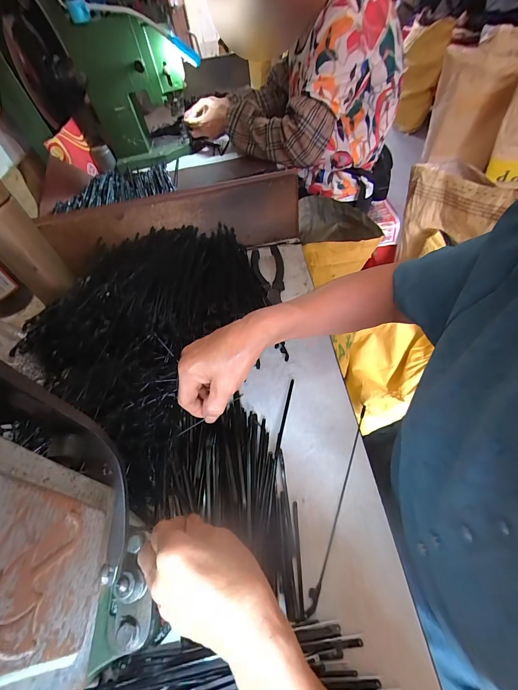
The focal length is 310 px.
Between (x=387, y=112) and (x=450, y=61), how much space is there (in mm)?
982

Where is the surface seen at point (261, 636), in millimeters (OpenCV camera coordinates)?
(2, 165, 176)

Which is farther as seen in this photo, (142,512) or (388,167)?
(388,167)

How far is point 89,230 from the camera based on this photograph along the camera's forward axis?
519 mm

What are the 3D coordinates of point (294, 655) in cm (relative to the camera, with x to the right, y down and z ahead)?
(1.9, 17.1, 17.1)

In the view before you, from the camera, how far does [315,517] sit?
304 mm

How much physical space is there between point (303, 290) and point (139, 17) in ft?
1.909

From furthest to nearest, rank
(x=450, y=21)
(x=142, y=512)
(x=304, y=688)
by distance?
(x=450, y=21)
(x=142, y=512)
(x=304, y=688)

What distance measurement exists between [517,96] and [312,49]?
112.7cm

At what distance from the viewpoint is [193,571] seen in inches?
7.77

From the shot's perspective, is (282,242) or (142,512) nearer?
(142,512)

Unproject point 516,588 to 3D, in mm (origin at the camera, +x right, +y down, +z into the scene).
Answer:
(152, 144, 184)

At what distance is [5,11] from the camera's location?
1.925 feet

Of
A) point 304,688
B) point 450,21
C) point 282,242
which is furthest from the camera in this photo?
point 450,21

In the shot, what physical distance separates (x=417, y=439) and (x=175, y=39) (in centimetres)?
78.8

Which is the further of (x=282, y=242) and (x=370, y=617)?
(x=282, y=242)

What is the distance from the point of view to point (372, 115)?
0.704 meters

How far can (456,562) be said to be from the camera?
0.218 metres

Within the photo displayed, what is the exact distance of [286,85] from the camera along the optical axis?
77.3 centimetres

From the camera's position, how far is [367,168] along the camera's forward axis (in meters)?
0.826

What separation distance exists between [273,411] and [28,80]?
88.2 cm

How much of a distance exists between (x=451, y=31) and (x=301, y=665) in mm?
2589

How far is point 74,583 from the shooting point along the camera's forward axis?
5.80 inches
